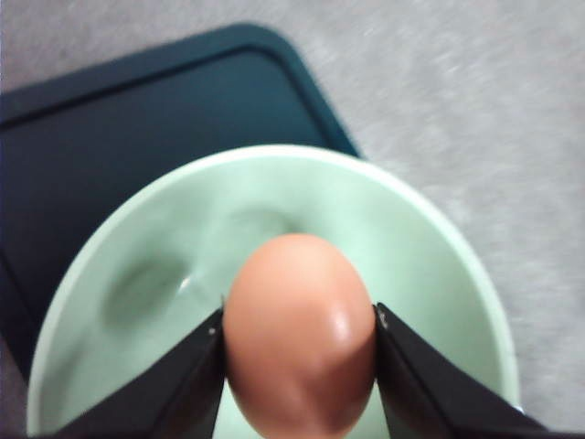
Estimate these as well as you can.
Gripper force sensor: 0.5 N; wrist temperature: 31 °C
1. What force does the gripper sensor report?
The gripper force sensor reports 0.5 N.
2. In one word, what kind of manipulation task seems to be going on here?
Grasping
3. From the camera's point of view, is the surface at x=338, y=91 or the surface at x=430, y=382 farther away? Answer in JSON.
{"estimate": "surface at x=338, y=91"}
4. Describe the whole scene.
A gripper with dark fingers holds a smooth orange-brown egg over a pale green round dish. Beside the dish is a dark, flat object with a rounded corner. Both rest on a speckled grey surface.
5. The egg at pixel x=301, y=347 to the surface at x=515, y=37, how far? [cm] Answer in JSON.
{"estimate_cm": 26.8}
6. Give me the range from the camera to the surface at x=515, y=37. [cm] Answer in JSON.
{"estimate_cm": 27.2}
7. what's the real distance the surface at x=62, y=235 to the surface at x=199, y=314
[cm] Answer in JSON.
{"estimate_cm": 6.1}
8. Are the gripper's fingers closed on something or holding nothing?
They are closed around a smooth, rounded object.
